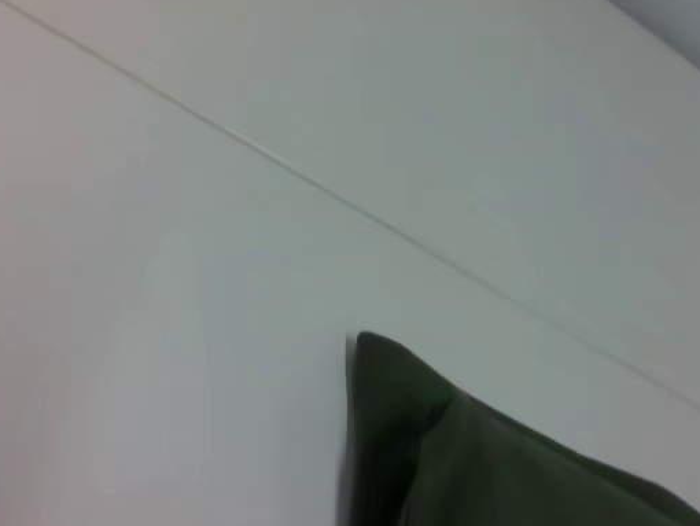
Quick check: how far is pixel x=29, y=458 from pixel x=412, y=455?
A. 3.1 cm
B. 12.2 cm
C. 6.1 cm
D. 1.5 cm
B

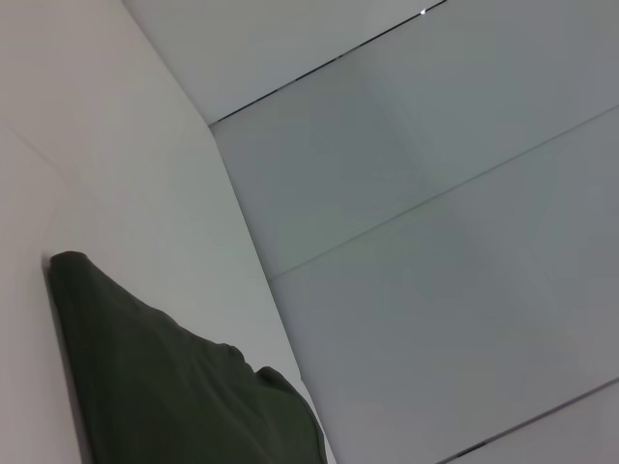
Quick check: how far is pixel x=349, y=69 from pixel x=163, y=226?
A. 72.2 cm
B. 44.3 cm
A

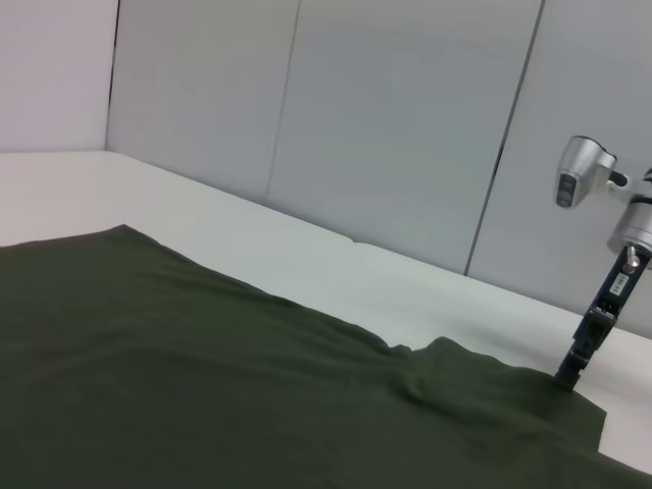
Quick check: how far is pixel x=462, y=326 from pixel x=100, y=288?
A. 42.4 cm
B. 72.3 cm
A

